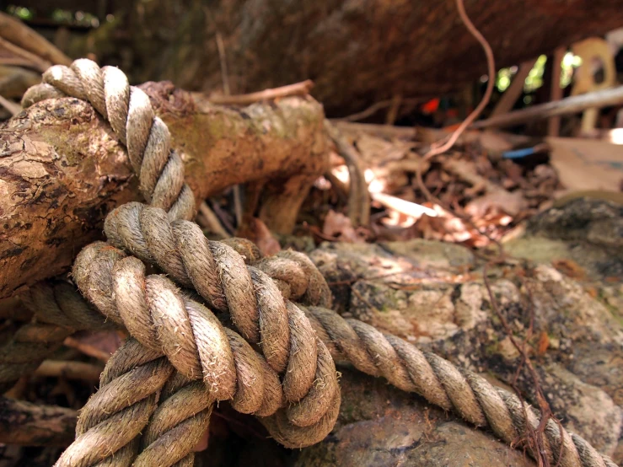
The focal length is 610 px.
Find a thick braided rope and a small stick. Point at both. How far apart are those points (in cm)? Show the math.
Thick braided rope: at (120, 118), depth ≈ 42.5 cm
Small stick: at (264, 94), depth ≈ 68.4 cm
Gap in the image plane ≈ 10.9 cm
Depth gap = 68.4 - 42.5 = 25.9 cm
Distance = √(gap in the image plane² + depth gap²) = √(10.9² + 25.9²) = 28.1 cm
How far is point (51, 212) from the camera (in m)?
0.400
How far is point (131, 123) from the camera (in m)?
0.421
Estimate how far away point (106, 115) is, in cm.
43.4
